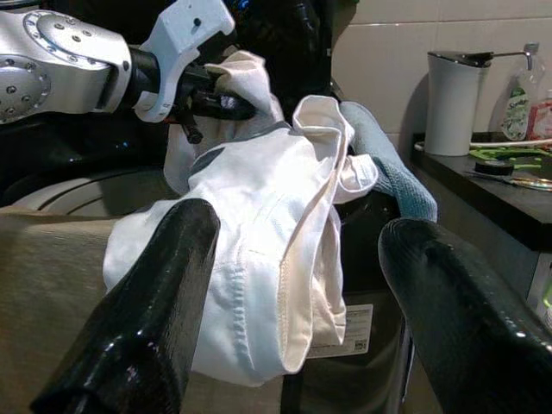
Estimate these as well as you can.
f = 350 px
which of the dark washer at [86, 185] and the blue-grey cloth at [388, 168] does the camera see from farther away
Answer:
The more distant is the dark washer.
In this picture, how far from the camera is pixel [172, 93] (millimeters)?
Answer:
Approximately 307 millimeters.
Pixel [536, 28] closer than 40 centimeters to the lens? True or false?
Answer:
False.
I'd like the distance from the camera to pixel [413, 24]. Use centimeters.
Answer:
Its depth is about 85.6 centimeters.
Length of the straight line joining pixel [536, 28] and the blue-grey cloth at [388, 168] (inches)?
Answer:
Straight line: 34.6 inches.
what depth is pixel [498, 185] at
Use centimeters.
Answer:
61.1 centimeters.
